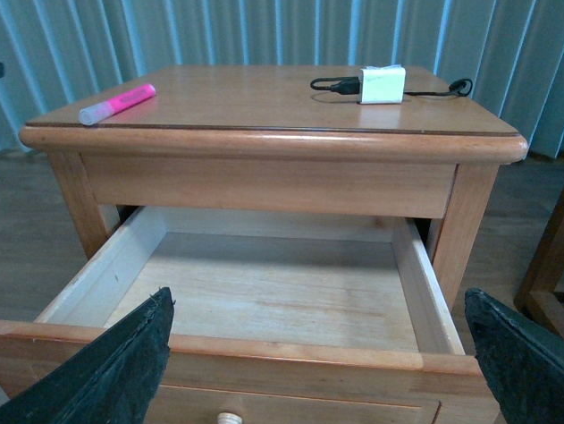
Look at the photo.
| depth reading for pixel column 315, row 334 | 37.0 centimeters |
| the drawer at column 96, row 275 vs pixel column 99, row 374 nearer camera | pixel column 99, row 374 |
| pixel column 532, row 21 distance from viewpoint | 122.2 centimeters |
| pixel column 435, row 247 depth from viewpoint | 38.0 centimeters |
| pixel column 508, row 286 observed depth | 84.8 centimeters |
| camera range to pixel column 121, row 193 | 38.7 centimeters |
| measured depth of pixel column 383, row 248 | 49.4 centimeters |
